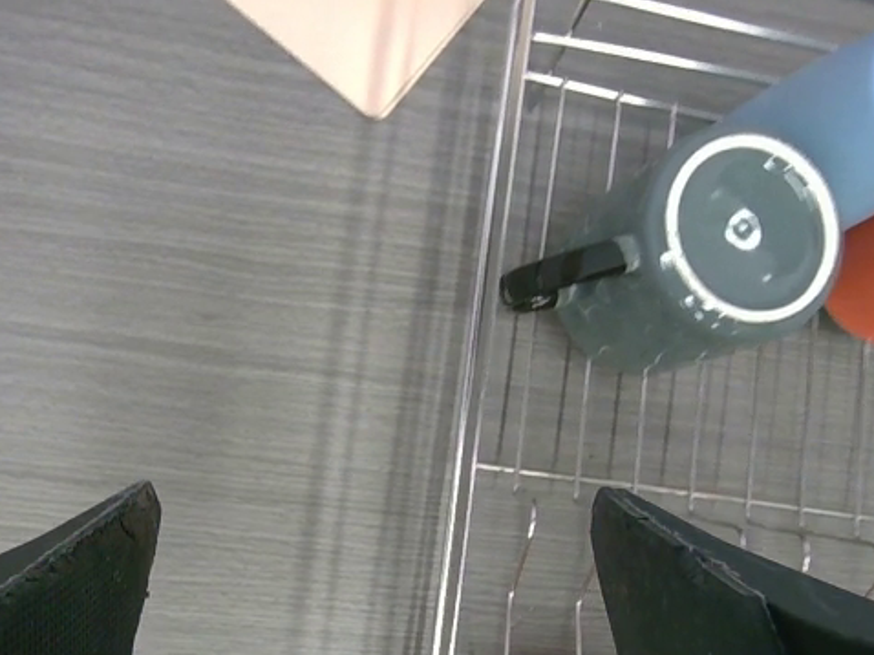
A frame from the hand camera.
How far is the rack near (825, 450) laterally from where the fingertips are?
right by 9.3 inches

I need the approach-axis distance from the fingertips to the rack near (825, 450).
5.9 inches

